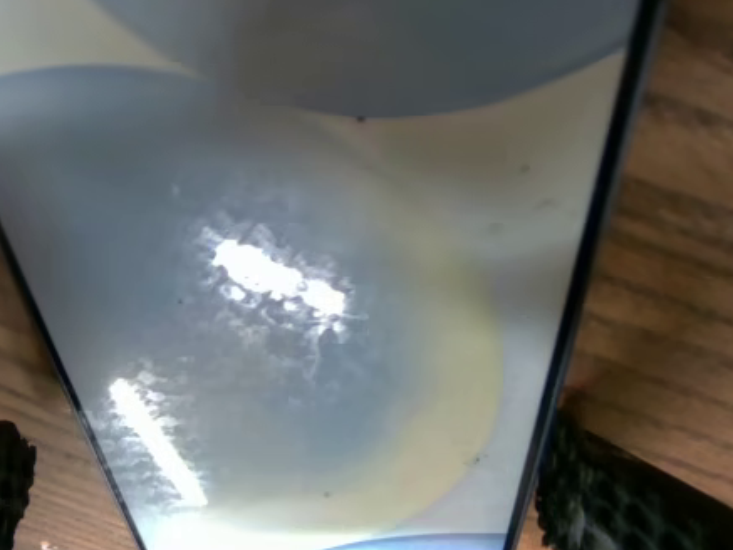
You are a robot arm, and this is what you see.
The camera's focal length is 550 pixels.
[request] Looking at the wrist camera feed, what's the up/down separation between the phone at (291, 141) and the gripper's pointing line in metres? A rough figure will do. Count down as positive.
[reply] -0.06
